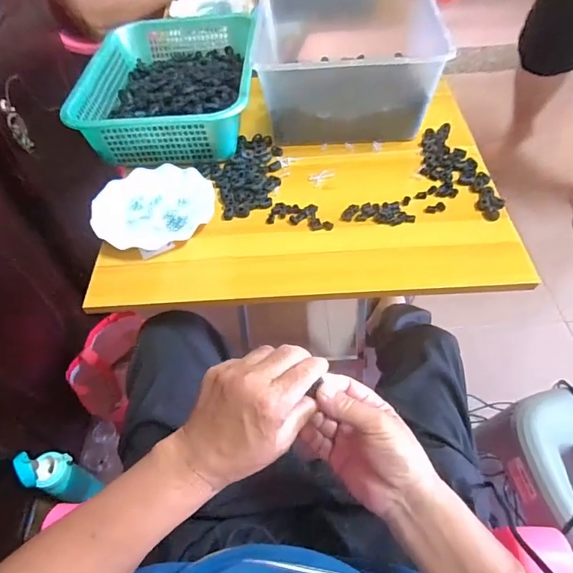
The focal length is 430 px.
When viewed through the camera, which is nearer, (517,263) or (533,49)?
(517,263)

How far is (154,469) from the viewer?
31.8 centimetres

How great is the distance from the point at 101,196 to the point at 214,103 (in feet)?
0.831

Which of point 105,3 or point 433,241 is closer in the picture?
point 433,241

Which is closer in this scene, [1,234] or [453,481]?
[453,481]

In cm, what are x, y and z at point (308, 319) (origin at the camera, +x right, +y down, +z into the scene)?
(5.8, 9.3, 115.5)

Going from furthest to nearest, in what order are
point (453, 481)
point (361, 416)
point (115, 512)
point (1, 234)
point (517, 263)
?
point (1, 234), point (517, 263), point (453, 481), point (361, 416), point (115, 512)

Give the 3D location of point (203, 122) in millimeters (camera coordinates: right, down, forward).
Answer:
(-130, -251, 694)

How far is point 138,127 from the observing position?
0.707 metres

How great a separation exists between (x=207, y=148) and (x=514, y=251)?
0.489 meters

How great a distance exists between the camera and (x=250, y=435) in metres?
0.314

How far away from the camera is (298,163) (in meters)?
0.737

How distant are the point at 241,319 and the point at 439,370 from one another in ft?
1.571

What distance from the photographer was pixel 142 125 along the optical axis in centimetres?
70.7

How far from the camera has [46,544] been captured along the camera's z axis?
0.285 metres

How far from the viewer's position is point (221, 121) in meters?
0.699

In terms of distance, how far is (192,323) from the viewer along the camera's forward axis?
0.623m

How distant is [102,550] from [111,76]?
848 millimetres

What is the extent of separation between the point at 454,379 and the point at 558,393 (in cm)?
22.6

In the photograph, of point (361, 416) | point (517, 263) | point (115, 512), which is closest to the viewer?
point (115, 512)

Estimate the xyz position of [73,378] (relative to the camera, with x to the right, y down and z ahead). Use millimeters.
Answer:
(-427, 185, 839)

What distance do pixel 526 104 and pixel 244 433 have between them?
1487 millimetres

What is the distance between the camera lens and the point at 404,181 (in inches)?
27.35
